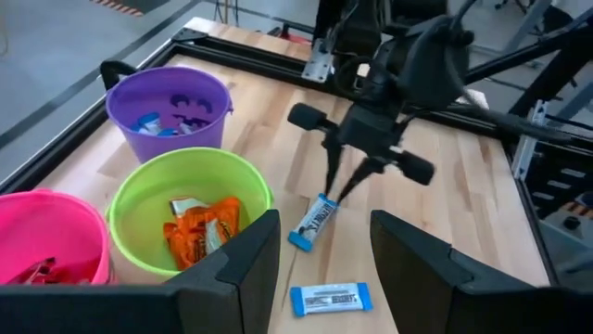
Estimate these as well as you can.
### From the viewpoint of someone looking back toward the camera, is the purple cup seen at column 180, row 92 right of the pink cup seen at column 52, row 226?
No

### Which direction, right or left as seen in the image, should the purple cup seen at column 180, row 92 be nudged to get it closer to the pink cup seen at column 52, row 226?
Left

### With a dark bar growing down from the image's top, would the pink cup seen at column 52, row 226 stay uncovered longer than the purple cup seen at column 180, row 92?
Yes

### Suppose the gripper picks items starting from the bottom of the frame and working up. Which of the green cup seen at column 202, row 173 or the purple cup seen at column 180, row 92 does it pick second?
The purple cup

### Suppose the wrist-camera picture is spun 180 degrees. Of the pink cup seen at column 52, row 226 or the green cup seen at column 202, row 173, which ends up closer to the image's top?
The pink cup

